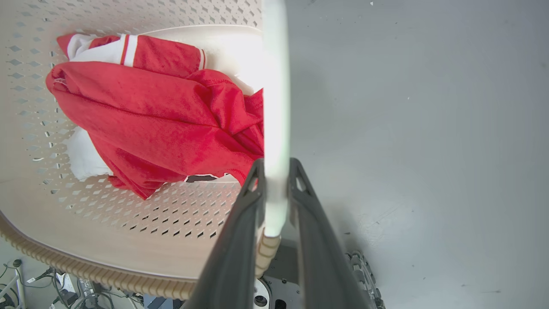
Question: pixel <380, 227> vs pixel <75, 182>, which is further away
Answer: pixel <380, 227>

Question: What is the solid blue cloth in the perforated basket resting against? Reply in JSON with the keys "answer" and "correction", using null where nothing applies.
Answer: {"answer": null, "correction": "The cloth in the basket is not solid blue; it is red with some white."}

Question: What distance is pixel <183, 253> from the camera at (cm)? Digits only.
Answer: 18.0

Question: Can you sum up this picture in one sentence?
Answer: A dark gripper holds the rim of a pale perforated basket with red and white fabric inside, with a plain grey surface to the right and some cables and equipment along the bottom edge.

Question: What is the depth value of the grey floor at <407, 129> (cm)? Digits only.
Answer: 42.3

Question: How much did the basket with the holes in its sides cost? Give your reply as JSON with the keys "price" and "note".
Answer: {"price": null, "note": "The photo can't show what the basket cost, so I can't tell."}

